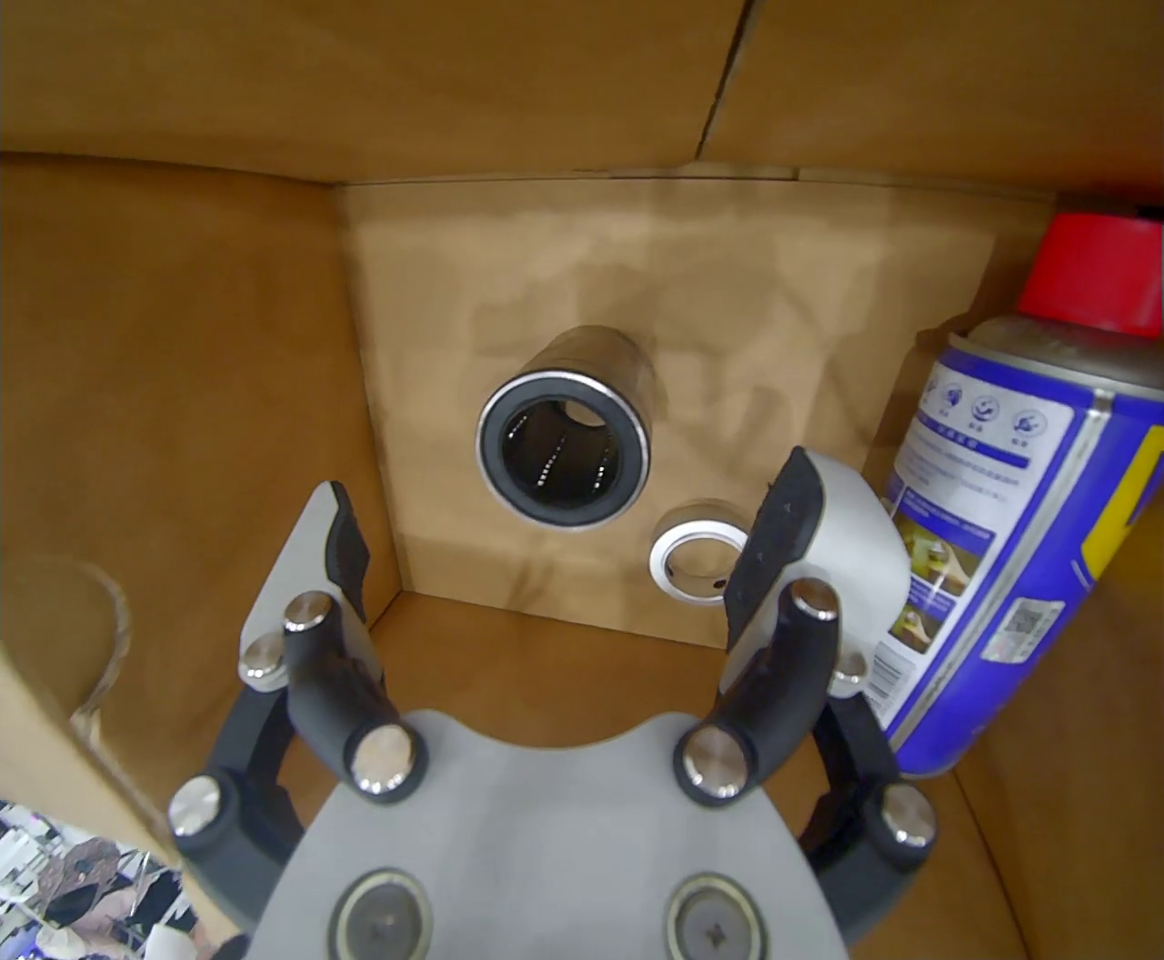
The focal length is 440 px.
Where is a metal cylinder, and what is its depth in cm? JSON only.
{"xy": [564, 435], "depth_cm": 17.2}
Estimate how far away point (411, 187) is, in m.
0.17
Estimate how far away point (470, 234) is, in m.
0.17
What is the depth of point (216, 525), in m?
0.15
